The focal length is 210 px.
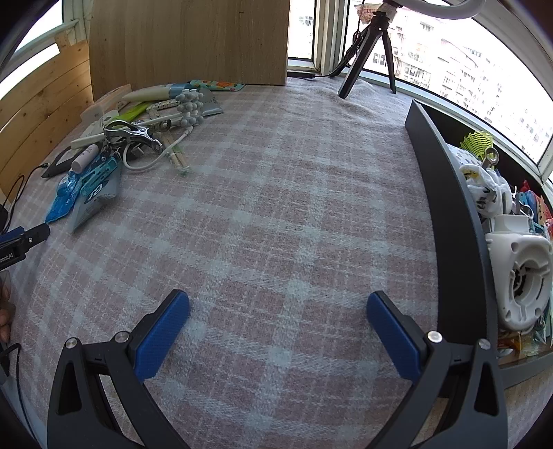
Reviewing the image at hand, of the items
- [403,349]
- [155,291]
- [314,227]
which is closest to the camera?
[403,349]

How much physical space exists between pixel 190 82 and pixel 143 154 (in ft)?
0.737

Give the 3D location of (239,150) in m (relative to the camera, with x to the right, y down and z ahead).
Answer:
(-0.036, -0.076, 0.189)

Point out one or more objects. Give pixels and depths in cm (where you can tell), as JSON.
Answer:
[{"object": "tripod", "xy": [366, 45]}, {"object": "dark container", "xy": [449, 207], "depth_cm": 11.8}, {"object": "white fan", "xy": [518, 276]}]

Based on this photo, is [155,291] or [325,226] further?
[325,226]

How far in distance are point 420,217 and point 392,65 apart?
355 mm

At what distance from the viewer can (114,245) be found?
5.13 inches

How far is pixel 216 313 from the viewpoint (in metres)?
0.108

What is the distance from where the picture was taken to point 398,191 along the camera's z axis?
0.532 ft

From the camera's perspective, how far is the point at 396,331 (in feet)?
0.235

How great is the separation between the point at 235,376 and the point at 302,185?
139 millimetres

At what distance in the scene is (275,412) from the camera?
7.7 cm

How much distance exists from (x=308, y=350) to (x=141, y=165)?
0.224 meters

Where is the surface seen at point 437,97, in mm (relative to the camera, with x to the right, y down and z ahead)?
(401, -332, 338)

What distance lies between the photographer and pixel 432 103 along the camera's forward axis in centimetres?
33.7

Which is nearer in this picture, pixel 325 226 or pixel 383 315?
pixel 383 315

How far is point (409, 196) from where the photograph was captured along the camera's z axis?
0.521 ft

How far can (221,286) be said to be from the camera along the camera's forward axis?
117 millimetres
